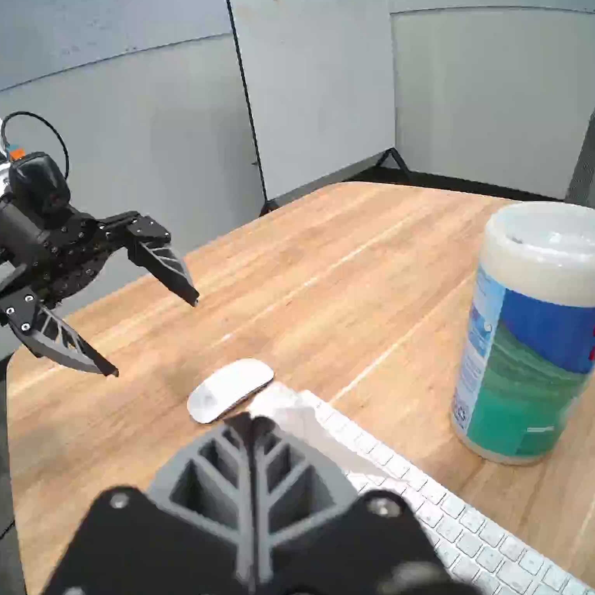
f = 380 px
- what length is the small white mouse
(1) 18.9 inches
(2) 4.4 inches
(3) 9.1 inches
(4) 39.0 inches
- (2) 4.4 inches
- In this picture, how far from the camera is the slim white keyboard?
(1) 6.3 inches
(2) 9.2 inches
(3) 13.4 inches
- (2) 9.2 inches
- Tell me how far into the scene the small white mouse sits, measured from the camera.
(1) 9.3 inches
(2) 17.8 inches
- (2) 17.8 inches
